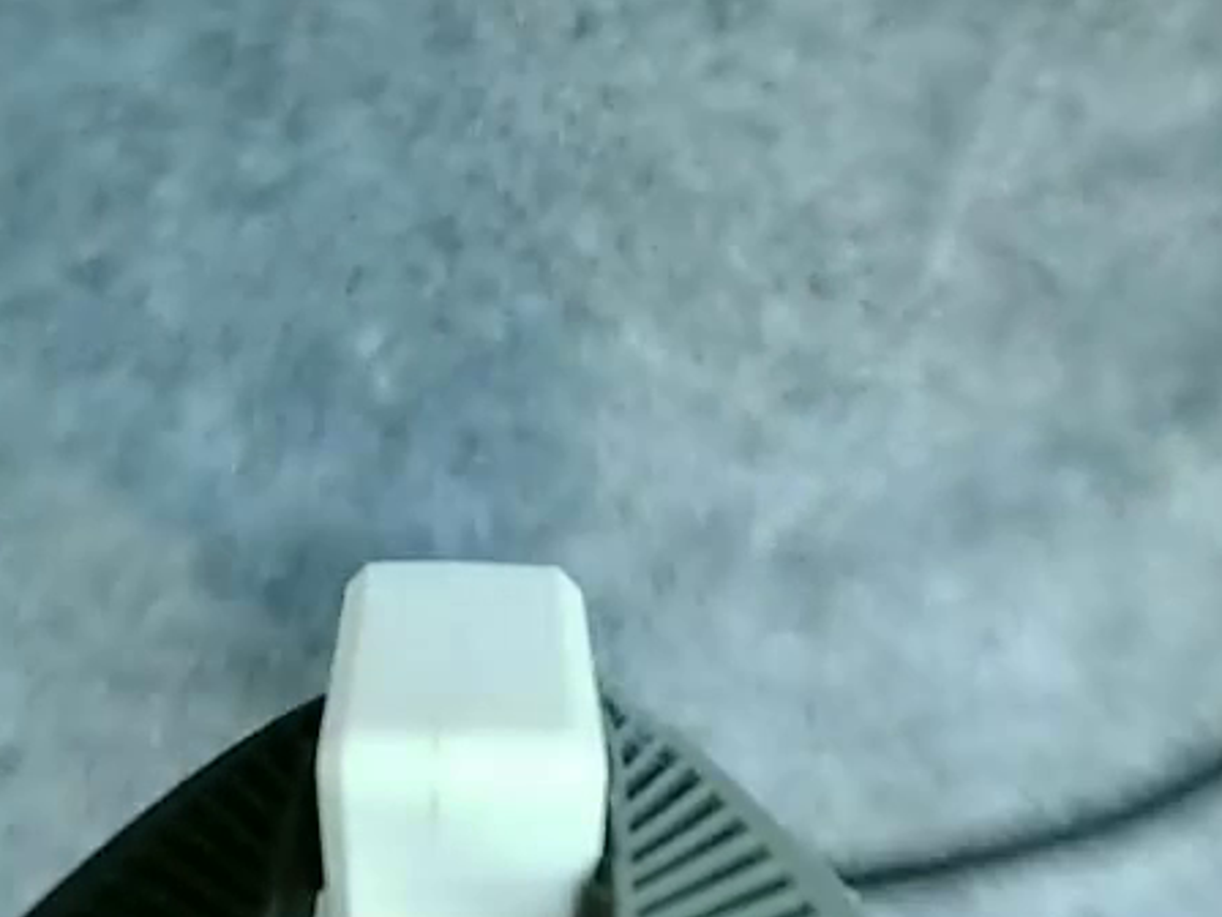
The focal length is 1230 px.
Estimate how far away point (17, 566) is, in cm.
13.5
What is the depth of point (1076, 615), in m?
0.134
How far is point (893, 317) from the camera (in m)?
0.118
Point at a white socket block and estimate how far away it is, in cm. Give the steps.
Position in the image: (459, 915)
Opposite edges: (323, 862), (593, 862)
Span in the image = 593 - 323 = 270 px
True span ~ 2.4 cm
Depth = focal length * true span / span in the image = 1230 * 2.4 / 270 = 10.9 cm
